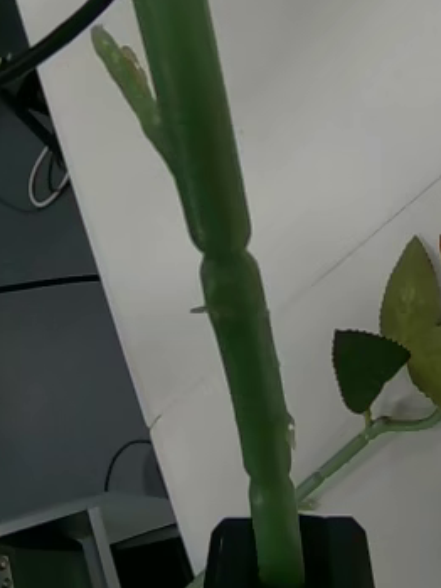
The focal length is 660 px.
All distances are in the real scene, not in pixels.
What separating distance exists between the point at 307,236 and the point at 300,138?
0.06m

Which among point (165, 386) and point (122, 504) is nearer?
point (165, 386)

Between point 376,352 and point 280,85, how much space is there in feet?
0.62

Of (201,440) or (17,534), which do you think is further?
(17,534)

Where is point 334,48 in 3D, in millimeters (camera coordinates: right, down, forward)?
(62, -134, 346)

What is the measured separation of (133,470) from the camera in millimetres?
1552

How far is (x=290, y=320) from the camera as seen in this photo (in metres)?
0.34

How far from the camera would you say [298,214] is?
1.135 ft

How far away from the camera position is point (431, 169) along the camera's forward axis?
296 millimetres

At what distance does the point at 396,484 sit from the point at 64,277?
163.5 centimetres

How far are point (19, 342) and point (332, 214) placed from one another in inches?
68.14

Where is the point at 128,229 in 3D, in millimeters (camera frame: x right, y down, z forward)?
(-60, -43, 442)

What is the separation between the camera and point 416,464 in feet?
0.93

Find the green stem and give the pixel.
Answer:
[192, 155]

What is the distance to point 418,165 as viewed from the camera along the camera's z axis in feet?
0.99

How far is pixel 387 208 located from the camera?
309mm

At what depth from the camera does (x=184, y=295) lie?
396 mm

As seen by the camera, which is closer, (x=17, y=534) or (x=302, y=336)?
(x=302, y=336)
